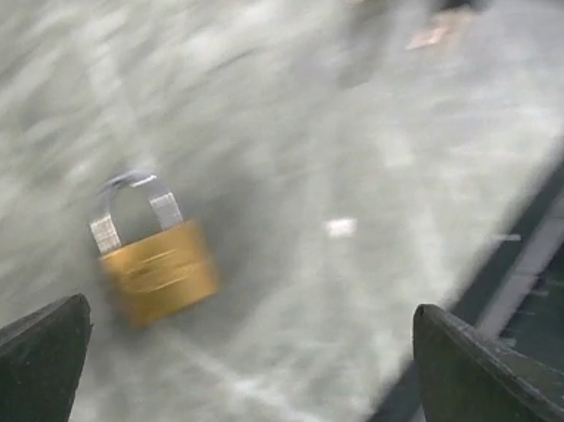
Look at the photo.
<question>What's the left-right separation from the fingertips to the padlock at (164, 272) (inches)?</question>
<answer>Left by 1.4 inches</answer>
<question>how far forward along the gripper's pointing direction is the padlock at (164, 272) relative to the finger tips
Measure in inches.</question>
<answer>~2.1 inches</answer>
